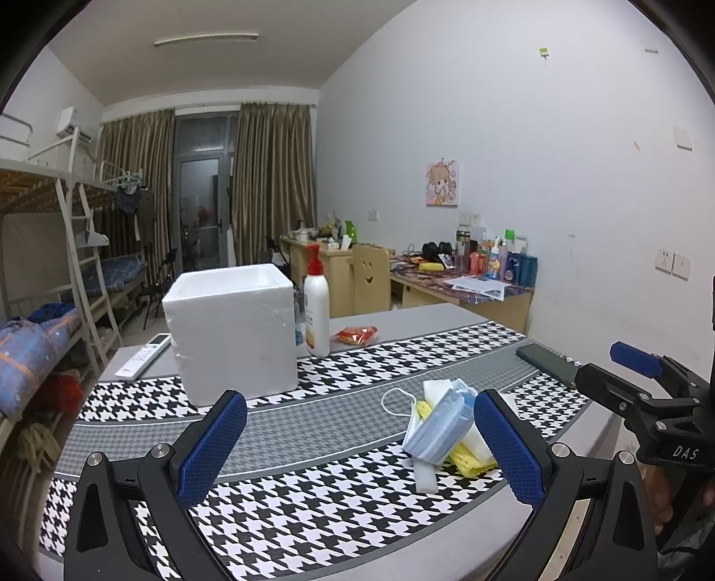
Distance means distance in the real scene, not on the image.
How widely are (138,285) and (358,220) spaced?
109.65 inches

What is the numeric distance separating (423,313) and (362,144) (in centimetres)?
233.9

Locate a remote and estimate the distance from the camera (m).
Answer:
[143,356], 0.395 m

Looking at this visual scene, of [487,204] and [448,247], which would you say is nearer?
[487,204]

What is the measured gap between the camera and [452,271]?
4.357ft

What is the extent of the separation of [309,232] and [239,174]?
1430 mm

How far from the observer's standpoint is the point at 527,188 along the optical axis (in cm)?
106.0

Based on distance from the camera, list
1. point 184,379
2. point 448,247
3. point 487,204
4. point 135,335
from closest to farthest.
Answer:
point 184,379 < point 487,204 < point 448,247 < point 135,335

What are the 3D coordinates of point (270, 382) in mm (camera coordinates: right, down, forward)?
(-124, 100, 362)

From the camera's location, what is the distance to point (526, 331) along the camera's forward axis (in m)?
1.206

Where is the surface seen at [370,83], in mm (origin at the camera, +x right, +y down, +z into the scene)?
(107, -2254, 2038)

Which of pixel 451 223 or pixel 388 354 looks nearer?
pixel 388 354

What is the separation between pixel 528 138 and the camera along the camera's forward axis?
96.7 cm

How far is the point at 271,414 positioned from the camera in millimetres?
330

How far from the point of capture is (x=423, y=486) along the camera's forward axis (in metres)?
0.220

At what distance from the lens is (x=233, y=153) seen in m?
3.112

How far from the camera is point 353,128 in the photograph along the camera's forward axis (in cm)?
246.0

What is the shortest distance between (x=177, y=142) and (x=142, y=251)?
1589 mm
